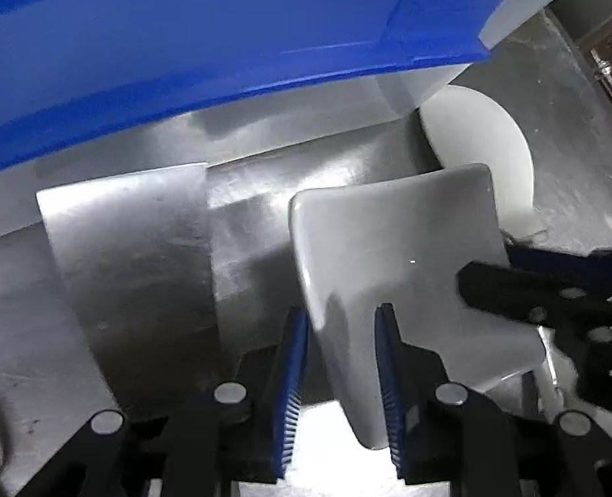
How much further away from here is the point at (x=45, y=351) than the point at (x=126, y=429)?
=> About 7.7 centimeters.
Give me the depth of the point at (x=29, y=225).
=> About 15.2 centimeters.
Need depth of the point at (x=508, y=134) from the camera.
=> About 23.7 centimeters.
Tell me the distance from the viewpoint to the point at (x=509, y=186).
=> About 22.8 centimeters.
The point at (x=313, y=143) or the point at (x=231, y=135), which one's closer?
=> The point at (x=231, y=135).
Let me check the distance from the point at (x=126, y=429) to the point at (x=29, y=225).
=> About 13.1 centimeters.
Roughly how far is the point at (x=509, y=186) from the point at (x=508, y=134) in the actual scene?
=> About 3.9 centimeters.
